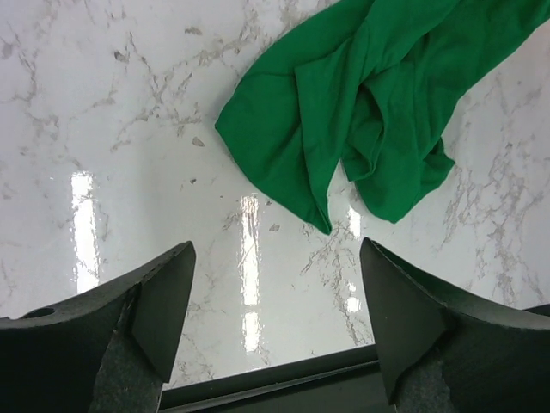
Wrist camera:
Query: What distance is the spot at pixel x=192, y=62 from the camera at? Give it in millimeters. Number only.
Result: 280
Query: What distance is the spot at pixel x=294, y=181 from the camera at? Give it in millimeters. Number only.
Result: 312
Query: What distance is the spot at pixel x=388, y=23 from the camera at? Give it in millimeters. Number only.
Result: 294
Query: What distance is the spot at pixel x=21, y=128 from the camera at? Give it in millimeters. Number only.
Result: 239
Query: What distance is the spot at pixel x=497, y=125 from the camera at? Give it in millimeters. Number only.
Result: 422
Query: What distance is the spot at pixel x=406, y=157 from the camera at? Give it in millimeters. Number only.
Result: 309
